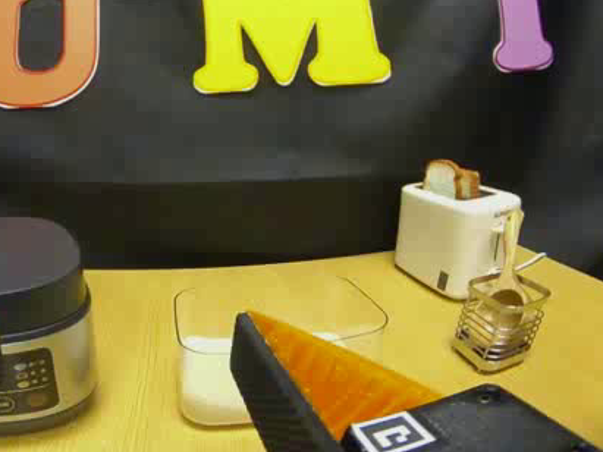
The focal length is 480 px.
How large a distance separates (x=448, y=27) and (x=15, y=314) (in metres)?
0.786

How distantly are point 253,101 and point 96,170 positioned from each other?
0.304m

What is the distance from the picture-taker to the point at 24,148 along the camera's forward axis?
70.5 cm

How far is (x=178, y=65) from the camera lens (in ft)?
2.355

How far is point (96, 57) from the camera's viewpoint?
2.286 ft

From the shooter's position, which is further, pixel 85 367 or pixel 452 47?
pixel 452 47

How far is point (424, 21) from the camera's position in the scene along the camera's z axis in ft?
2.343

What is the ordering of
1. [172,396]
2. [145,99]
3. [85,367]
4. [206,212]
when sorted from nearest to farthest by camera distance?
[85,367]
[172,396]
[145,99]
[206,212]

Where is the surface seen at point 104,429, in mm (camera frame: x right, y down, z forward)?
(-153, 220, 365)

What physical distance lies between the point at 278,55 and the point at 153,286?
476mm

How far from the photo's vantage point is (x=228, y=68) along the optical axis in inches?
28.47

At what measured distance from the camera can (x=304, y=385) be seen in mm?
119

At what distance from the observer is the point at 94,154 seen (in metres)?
0.730

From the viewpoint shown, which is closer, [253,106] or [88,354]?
[88,354]

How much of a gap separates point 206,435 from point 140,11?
28.95 inches

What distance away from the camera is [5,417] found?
291 mm

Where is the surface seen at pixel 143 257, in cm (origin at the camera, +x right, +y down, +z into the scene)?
(-28.5, 7.1, 82.0)

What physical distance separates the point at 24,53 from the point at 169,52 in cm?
28.2

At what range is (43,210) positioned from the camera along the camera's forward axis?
74.8cm

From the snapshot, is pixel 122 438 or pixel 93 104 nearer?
pixel 122 438

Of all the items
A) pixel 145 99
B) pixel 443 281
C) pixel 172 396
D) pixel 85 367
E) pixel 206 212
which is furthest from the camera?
pixel 206 212

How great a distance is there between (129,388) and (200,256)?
421 mm

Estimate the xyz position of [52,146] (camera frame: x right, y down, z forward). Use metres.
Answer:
(-0.432, -0.152, 0.714)
